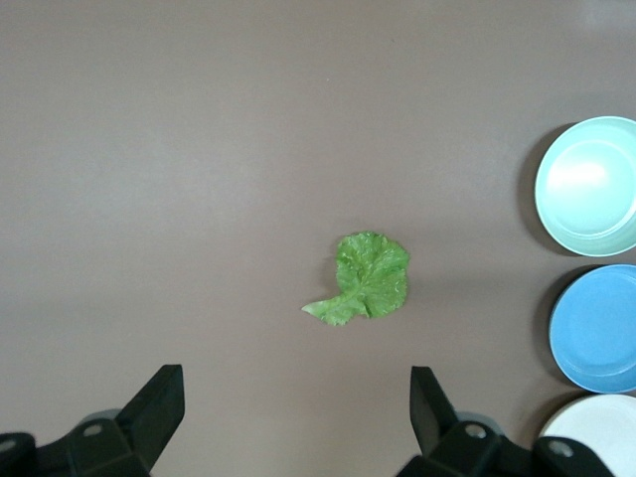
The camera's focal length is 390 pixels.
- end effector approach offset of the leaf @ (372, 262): 40.2 centimetres
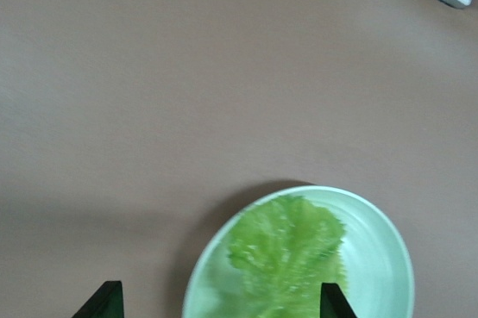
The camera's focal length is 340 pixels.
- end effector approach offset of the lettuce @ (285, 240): 9.5 centimetres
